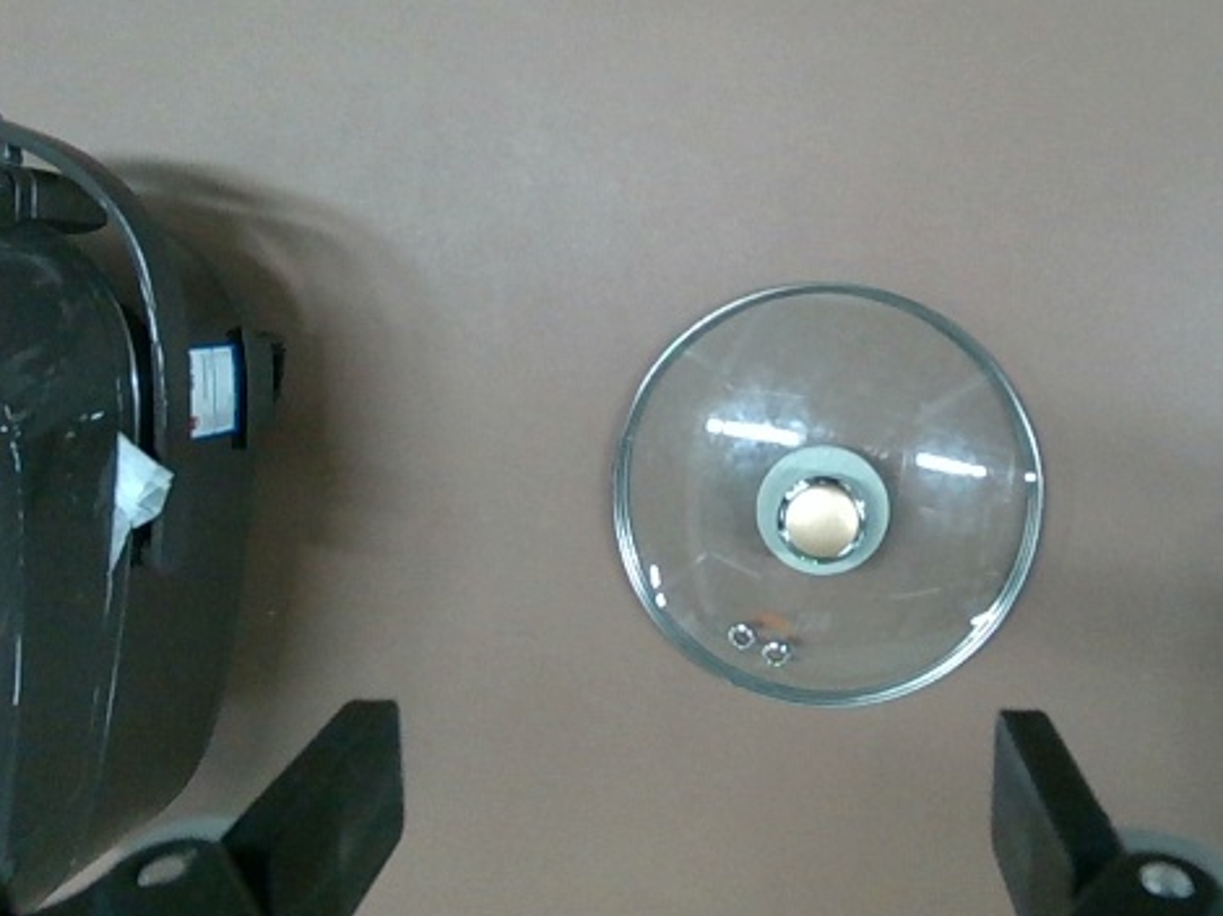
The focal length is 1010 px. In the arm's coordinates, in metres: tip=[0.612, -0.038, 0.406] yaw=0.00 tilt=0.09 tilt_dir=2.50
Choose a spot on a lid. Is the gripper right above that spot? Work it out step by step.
Lid: pixel (833, 474)
Spot straight below the gripper: (794, 479)
Error right in the image ≈ 0.020 m
Error up in the image ≈ 0.001 m
Image right, in the arm's axes = (cos(yaw), sin(yaw)) = (cos(0.00), sin(0.00)) = (1.000, 0.000)
Image up, in the arm's axes = (-sin(yaw), cos(yaw)) = (0.000, 1.000)
Move = error right × image right + error up × image up = 0.020 × (1.000, 0.000) + 0.001 × (0.000, 1.000) = (0.020, 0.001) m
Target = tip + move = (0.612, -0.038) + (0.020, 0.001) = (0.632, -0.037) m
Length of the move = √(0.020² + 0.001²) = 0.02002 m
Lined up (within 0.02 m)? 0.02002 ≥ 0.02, so no
